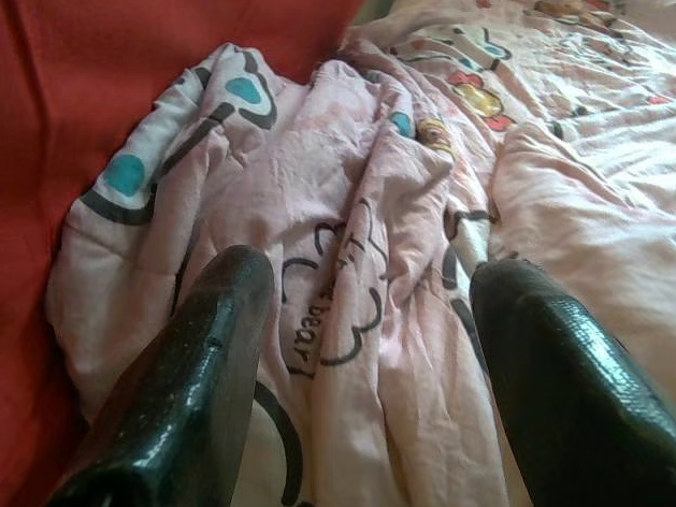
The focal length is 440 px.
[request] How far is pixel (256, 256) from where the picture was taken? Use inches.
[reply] 4 inches
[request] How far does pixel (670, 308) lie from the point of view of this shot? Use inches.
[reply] 10 inches
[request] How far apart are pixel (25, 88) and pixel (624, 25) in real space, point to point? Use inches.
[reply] 43 inches
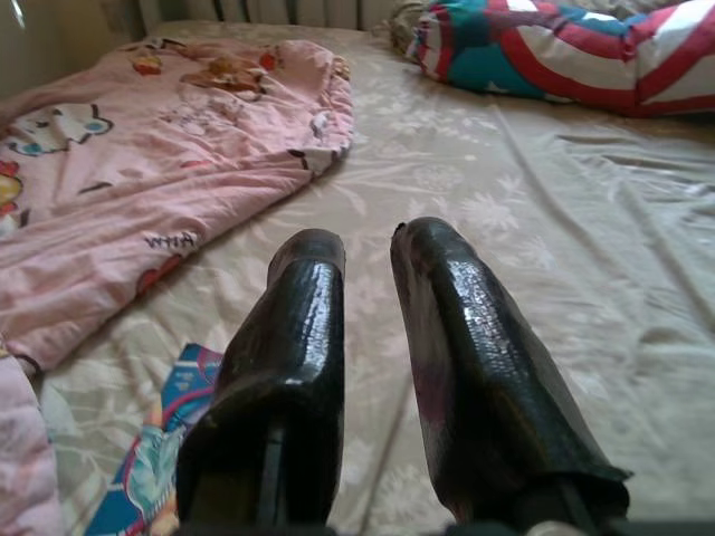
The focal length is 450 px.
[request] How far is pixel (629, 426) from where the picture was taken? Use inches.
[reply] 17 inches
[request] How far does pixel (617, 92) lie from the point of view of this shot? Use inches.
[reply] 36 inches
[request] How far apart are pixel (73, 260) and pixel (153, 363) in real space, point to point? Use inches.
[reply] 6 inches
